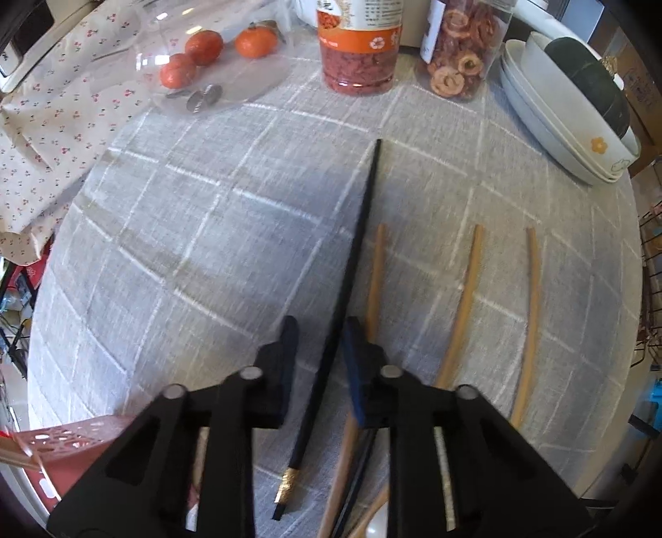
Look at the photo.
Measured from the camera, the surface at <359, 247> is 13 centimetres away.
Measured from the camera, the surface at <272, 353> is 9 centimetres away.
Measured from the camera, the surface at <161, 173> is 16 centimetres away.
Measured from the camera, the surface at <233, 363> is 12 centimetres away.
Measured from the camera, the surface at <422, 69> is 15 centimetres away.
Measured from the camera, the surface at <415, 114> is 15 centimetres away.
